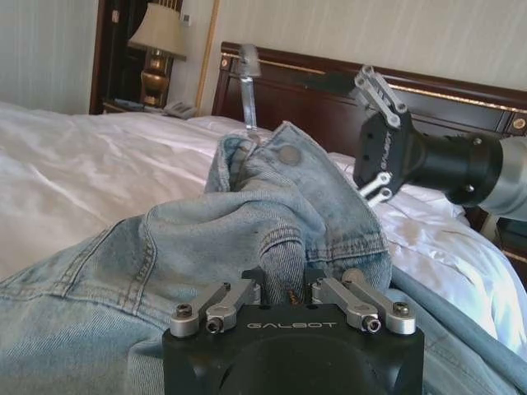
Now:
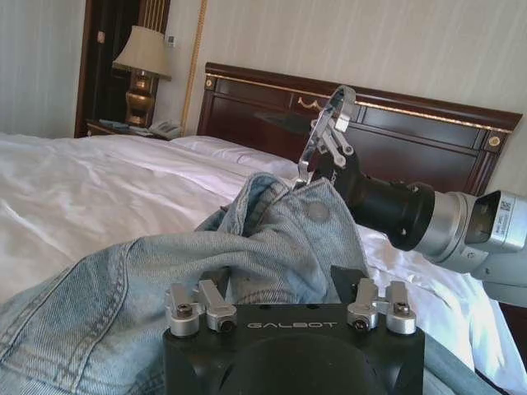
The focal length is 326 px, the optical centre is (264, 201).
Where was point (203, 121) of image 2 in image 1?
[218, 102]
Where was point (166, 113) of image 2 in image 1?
[181, 93]
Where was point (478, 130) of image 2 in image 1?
[502, 112]
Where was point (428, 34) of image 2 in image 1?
[454, 12]
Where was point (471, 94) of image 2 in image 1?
[496, 74]
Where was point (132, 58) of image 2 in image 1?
[147, 37]
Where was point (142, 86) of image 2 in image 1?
[156, 66]
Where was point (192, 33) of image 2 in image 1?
[208, 11]
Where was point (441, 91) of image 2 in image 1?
[465, 72]
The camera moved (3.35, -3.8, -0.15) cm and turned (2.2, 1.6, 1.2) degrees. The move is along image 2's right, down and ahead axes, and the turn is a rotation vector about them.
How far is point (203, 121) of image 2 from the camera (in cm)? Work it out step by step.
Match in image 1: (218, 102)
Lens distortion: small
Without the rotation = (218, 102) rotated by (-2.2, -1.6, -1.2) degrees = (207, 116)
Shift in y = 116 - 121 = -5 px, too small to triangulate
Depth by eye ~ 256.0 cm
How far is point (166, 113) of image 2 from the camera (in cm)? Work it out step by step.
Match in image 1: (181, 93)
Lens distortion: small
Without the rotation = (181, 93) rotated by (-2.2, -1.6, -1.2) degrees = (170, 108)
Shift in y = 108 - 113 = -5 px, too small to triangulate
Depth by eye ~ 283.2 cm
